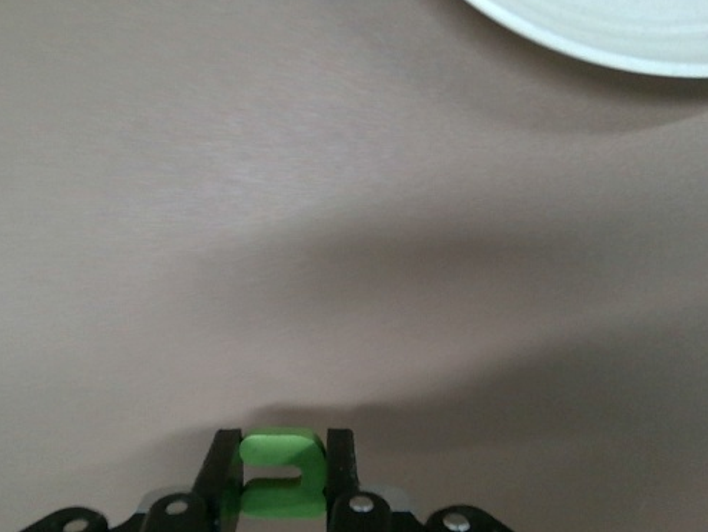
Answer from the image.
Q1. what is distance of the point at (644, 238) to the camera
A1. 174 mm

Q2. How far off is the point at (35, 106) from whoever took this picture?
A2. 174 mm

Q3. Tell me the distance from the viewpoint to the point at (553, 122).
A3. 171 mm

Q4. Compute the depth of the point at (370, 96) in camera coordinates.
A4. 172 mm

